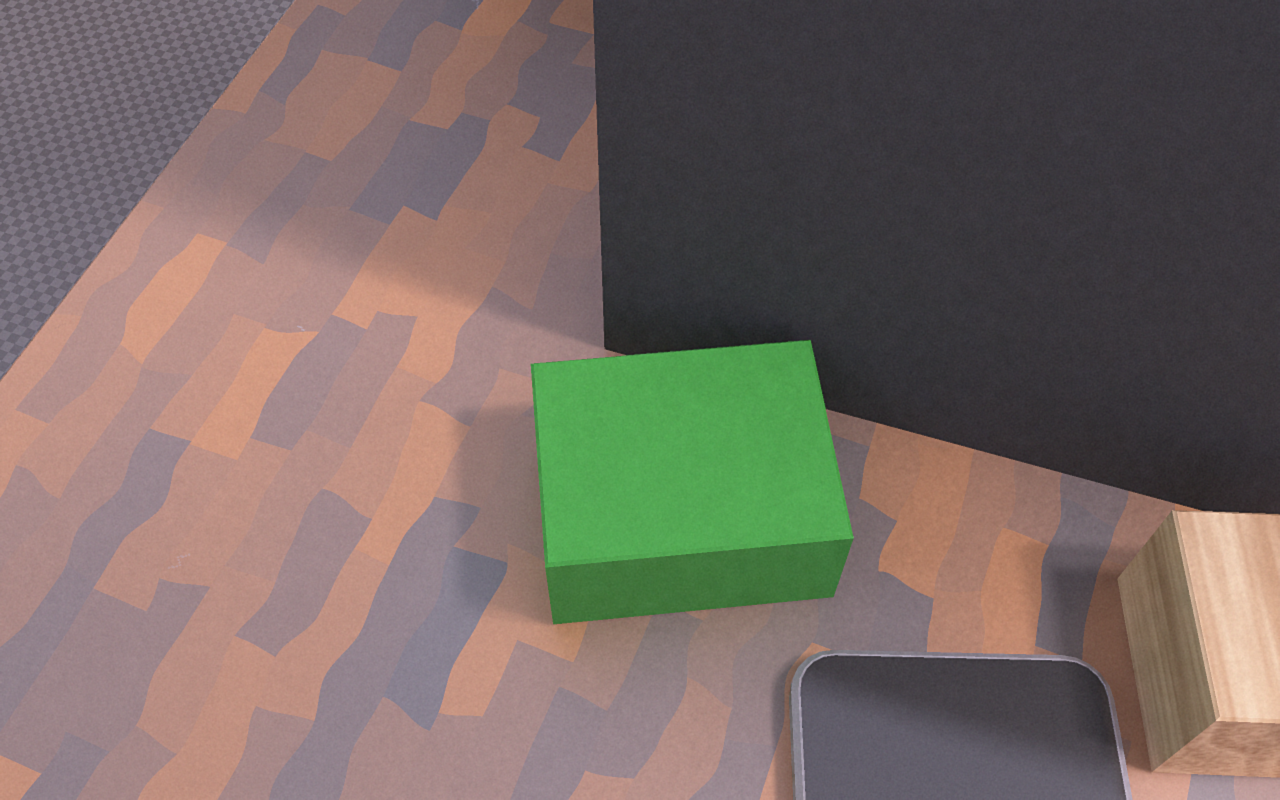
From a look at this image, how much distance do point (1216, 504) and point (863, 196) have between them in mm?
133

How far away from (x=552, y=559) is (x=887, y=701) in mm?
85

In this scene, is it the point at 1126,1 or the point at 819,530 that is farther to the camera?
the point at 819,530

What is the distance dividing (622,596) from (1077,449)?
12.4 centimetres

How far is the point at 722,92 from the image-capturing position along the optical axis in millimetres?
259

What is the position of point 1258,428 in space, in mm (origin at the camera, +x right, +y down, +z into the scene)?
(145, 7, 293)

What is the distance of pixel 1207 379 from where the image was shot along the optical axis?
285mm

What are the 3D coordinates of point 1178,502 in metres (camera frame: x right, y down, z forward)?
(0.141, 0.027, 0.327)

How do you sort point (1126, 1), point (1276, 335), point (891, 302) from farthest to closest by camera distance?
point (891, 302), point (1276, 335), point (1126, 1)

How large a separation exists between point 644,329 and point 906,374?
7.1cm

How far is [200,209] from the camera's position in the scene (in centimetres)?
38.0

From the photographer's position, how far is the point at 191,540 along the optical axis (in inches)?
12.63

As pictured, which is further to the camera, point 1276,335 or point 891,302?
point 891,302

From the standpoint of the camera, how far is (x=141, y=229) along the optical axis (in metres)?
0.376

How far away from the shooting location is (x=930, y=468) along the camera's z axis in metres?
0.333

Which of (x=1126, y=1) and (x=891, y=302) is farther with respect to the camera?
(x=891, y=302)

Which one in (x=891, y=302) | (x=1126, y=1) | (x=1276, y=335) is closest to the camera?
(x=1126, y=1)

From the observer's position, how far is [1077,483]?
1.086 feet

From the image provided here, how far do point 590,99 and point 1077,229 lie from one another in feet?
0.628

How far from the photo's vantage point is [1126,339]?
282mm

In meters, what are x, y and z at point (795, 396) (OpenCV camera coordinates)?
(0.038, -0.001, 0.304)

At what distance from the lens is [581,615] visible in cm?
30.5

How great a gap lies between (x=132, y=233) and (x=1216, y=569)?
309mm
